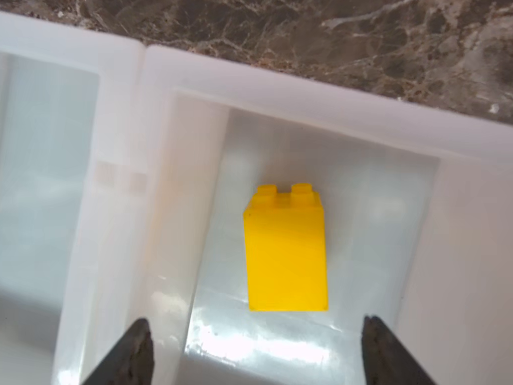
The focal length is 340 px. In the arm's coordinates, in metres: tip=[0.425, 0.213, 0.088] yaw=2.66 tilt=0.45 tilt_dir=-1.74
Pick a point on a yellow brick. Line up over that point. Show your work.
Yellow brick: pixel (285, 260)
Spot straight below the gripper: (266, 278)
Gap right in the image ≈ 0.007 m
Gap up in the image ≈ 0.007 m
Image right, in the arm's axes = (cos(yaw), sin(yaw)) = (cos(2.66), sin(2.66)) = (-0.886, 0.463)
Image up, in the arm's axes = (-sin(yaw), cos(yaw)) = (-0.463, -0.886)
Move = gap right × image right + gap up × image up = 0.007 × (-0.886, 0.463) + 0.007 × (-0.463, -0.886) = (-0.009, -0.003) m
Target = tip + move = (0.425, 0.213) + (-0.009, -0.003) = (0.416, 0.210) m
Distance to move = √((-0.009)² + (-0.003)²) = 0.009 m
Lined up before the move (within 0.02 m)? 0.009 < 0.02, so yes
